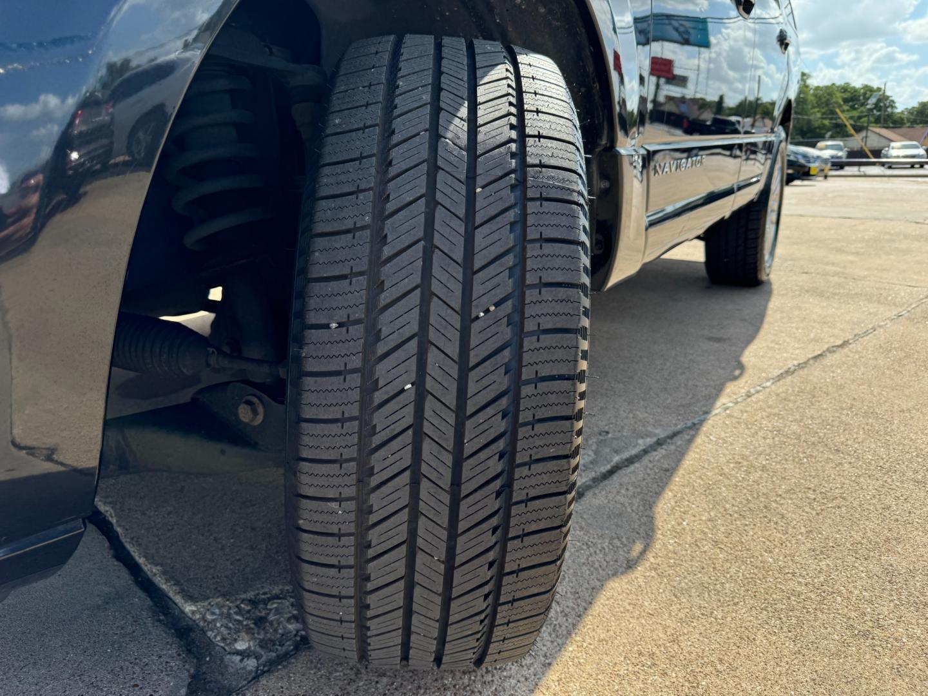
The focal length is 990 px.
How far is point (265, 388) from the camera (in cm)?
153.9
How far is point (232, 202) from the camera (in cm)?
139.9
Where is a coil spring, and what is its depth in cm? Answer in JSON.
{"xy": [216, 156], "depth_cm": 131.1}
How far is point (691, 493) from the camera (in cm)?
189.7
